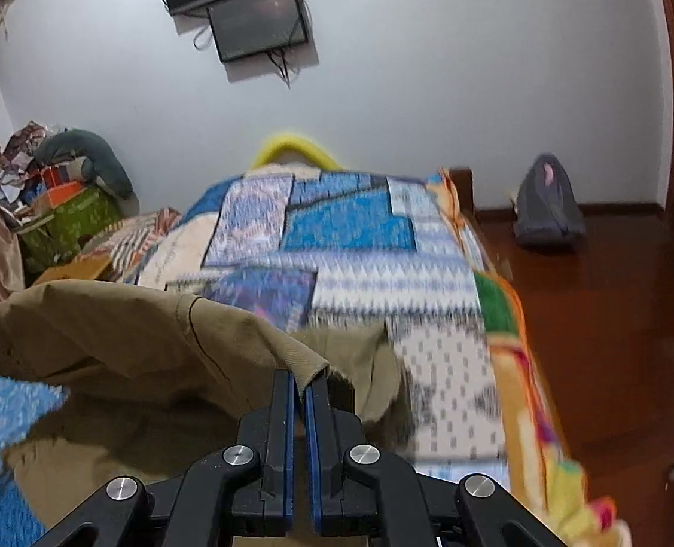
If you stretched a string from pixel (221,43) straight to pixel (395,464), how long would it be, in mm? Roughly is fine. 1686mm.
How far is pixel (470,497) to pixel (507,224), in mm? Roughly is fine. 1853mm.
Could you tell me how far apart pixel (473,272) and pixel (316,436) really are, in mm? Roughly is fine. 471mm.
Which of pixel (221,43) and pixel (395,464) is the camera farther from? Pixel (221,43).
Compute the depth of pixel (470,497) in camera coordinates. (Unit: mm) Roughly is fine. 64mm.
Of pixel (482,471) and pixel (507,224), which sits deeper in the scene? Pixel (507,224).
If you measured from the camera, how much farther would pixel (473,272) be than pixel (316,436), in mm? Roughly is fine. 423mm.
